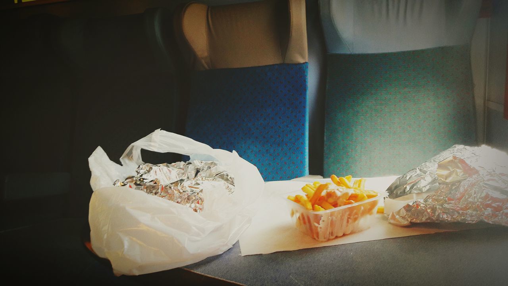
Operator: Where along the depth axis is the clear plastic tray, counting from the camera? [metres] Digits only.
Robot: 0.606
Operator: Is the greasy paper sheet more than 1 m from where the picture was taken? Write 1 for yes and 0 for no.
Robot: 0
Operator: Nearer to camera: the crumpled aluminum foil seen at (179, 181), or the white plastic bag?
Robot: white plastic bag
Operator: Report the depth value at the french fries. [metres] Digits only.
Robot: 0.606
